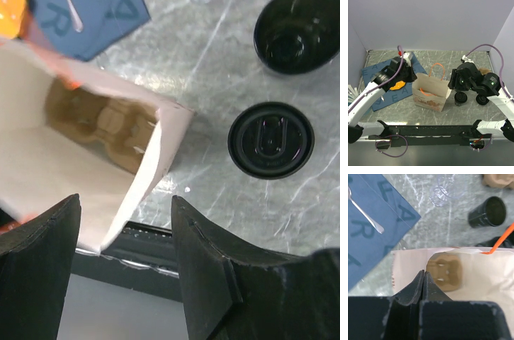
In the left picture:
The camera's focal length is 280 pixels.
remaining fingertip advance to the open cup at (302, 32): 26.8 centimeters
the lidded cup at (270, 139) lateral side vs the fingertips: right
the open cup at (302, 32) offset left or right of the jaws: right 21.1 centimeters
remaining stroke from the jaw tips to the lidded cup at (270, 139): 14.0 centimeters
